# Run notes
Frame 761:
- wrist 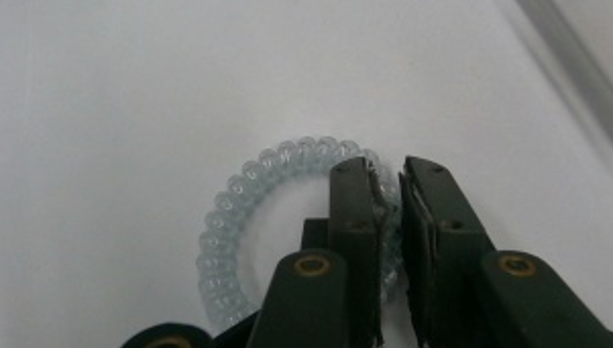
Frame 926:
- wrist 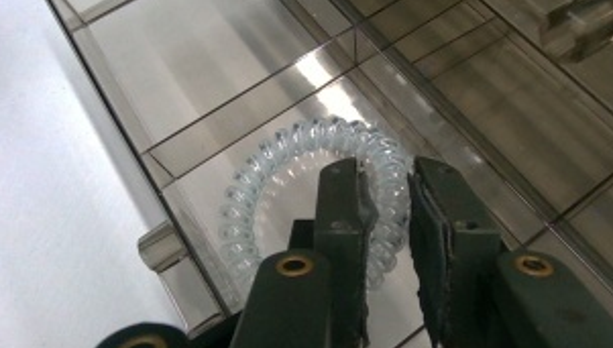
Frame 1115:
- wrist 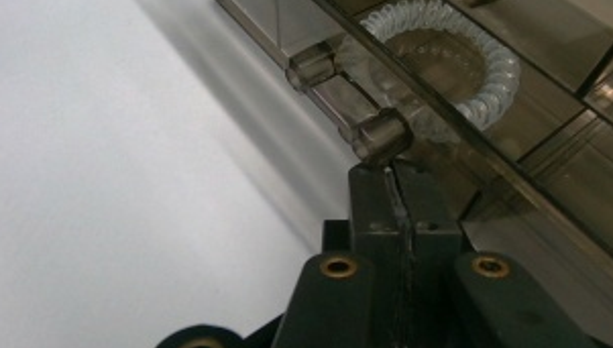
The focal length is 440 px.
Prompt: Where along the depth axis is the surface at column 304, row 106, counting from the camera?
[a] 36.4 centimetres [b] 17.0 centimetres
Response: [b]

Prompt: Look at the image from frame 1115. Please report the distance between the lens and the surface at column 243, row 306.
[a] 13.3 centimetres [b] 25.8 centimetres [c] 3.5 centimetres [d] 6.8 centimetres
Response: [a]

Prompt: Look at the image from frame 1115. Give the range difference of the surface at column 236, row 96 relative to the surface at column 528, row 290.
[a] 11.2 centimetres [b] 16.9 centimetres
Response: [a]

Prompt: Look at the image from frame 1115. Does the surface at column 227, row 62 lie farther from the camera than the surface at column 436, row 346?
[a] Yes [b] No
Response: [a]

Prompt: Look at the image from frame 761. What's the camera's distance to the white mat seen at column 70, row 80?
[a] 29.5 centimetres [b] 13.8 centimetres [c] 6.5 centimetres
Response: [b]

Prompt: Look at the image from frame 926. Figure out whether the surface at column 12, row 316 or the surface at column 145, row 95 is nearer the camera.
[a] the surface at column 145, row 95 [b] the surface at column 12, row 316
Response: [b]

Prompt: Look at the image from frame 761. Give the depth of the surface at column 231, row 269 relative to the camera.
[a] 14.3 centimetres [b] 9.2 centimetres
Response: [b]

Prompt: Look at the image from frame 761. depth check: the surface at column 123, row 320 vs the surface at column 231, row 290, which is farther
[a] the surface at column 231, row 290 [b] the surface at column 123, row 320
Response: [b]

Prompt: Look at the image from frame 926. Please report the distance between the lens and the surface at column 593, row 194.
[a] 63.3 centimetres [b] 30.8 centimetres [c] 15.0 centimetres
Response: [c]

